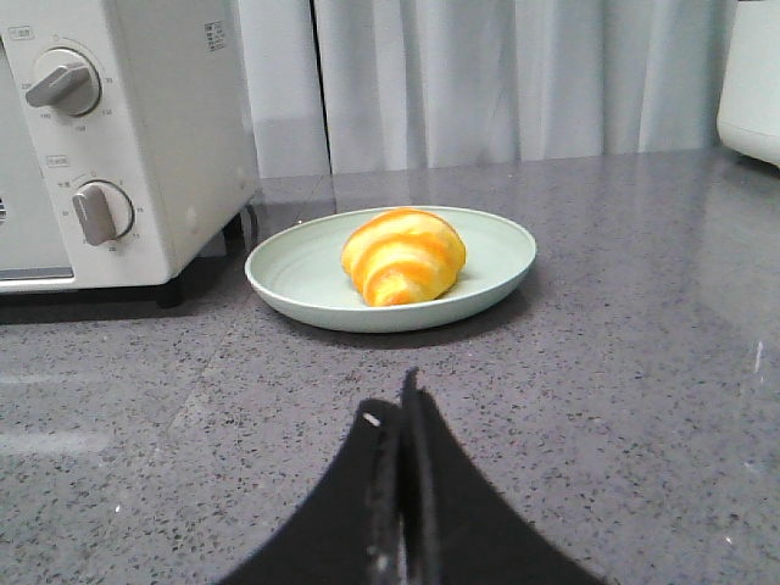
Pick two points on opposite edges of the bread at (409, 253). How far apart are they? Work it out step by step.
Actual size: about 7.5 cm
Opposite edges: (357, 289), (451, 226)
Apparent size = sqrt((451 - 357)^2 + (289 - 226)^2) = 113 px
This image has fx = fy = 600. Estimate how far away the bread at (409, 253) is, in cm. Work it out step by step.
Distance = focal length * actual size / apparent size = 600 * 7.5 / 113 = 39.8 cm
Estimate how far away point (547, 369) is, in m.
0.309
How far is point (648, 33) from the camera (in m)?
0.681
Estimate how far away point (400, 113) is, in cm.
72.4
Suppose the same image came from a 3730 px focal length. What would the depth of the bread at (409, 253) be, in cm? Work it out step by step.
Distance = focal length * actual size / apparent size = 3730 * 7.5 / 113 = 247.6 cm
